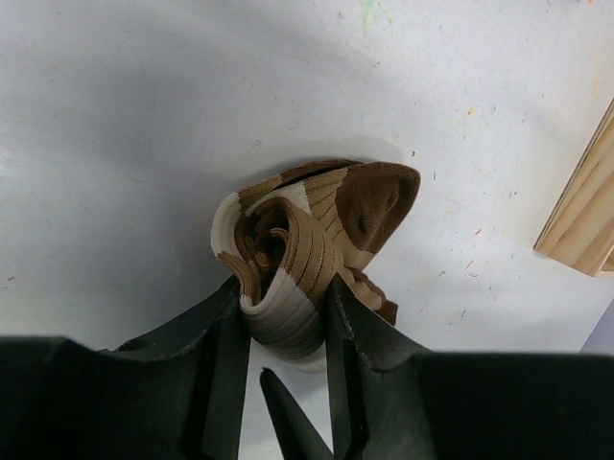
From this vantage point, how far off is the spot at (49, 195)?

0.111 m

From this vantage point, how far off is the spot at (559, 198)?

0.312 m

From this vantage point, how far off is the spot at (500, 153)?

0.234 m

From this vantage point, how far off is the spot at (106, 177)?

0.117 m

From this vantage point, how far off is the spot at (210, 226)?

0.145 m

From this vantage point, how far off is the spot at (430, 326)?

0.280 m

